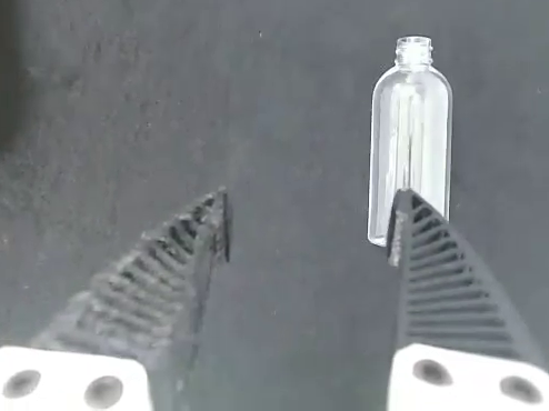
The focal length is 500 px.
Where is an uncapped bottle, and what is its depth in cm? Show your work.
Position in the image: (410, 146)
Edge pixels: (371, 140), (450, 143)
Span in pixels = √((450 − 371)² + (143 − 140)²) = 79 px
Real span ≈ 4.1 cm
Distance from the camera = focal length × real span ÷ span in pixels = 500 × 4.1 ÷ 79 = 25.9 cm
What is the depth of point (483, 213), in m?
0.300
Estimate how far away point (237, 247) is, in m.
0.281
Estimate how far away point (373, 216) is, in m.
0.284
